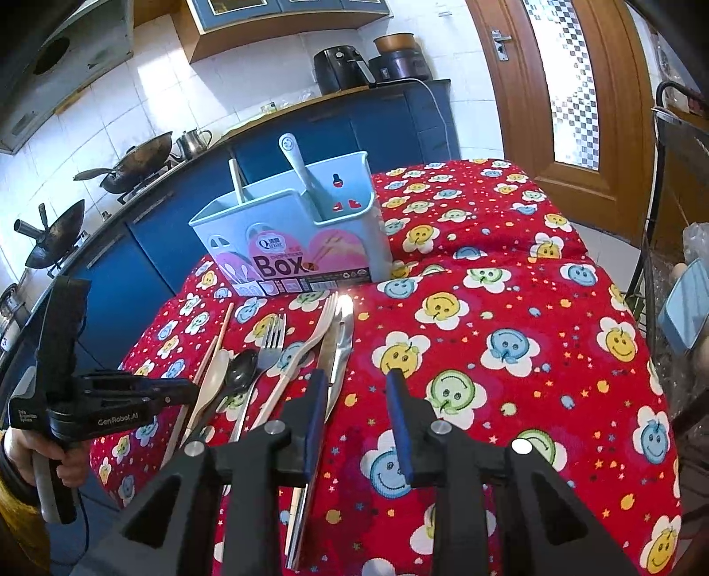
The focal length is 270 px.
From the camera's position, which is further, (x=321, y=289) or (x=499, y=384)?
(x=321, y=289)

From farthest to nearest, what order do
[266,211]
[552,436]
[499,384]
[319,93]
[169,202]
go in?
[319,93], [169,202], [266,211], [499,384], [552,436]

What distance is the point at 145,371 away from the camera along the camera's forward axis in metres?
0.265

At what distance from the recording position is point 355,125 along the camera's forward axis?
88.8 cm

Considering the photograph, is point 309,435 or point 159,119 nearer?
point 309,435

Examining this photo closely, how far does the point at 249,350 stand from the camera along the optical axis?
0.213 m

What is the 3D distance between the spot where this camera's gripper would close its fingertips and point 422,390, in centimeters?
4.8

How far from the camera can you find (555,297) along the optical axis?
0.544 ft

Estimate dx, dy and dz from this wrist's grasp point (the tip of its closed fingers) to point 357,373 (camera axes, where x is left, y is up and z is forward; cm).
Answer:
(0.0, -0.8, 5.0)

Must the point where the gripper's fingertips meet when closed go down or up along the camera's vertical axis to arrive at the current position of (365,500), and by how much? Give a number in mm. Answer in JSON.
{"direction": "down", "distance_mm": 64}

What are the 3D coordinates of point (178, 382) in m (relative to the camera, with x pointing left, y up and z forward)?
(0.158, -0.067, 0.199)

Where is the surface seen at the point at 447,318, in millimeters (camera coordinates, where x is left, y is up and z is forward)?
(-66, -8, 188)

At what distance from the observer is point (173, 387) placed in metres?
0.185

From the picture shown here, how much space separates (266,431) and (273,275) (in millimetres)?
209

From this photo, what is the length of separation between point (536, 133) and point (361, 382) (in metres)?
1.490

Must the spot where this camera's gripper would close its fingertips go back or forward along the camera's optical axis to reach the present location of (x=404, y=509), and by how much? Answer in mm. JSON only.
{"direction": "back", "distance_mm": 23}

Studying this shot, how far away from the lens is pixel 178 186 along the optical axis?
0.601 m

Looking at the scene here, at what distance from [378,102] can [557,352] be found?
1169mm

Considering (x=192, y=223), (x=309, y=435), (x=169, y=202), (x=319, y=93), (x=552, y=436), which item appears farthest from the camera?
(x=319, y=93)

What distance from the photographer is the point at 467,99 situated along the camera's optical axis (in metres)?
1.070

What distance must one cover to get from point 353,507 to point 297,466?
79 mm

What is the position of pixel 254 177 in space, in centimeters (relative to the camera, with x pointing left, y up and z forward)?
(32.0, 41.1, 74.4)

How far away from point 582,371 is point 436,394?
0.096 meters

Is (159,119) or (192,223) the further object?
(159,119)

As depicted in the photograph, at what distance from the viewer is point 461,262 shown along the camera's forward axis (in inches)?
9.71

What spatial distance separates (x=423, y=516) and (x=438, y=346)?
0.107 meters

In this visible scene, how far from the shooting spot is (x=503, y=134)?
1060mm
